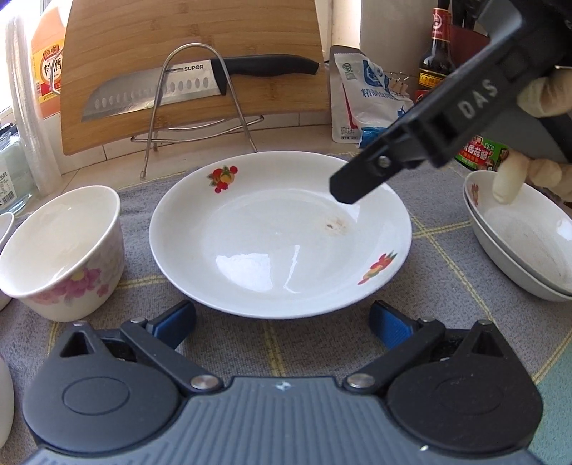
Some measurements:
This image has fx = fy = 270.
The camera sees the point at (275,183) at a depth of 0.249 m.
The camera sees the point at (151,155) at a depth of 0.346 m.
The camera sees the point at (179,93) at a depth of 0.264 m.
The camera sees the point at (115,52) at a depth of 0.224 m.
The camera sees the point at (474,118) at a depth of 0.065 m.
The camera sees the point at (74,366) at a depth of 0.052 m.
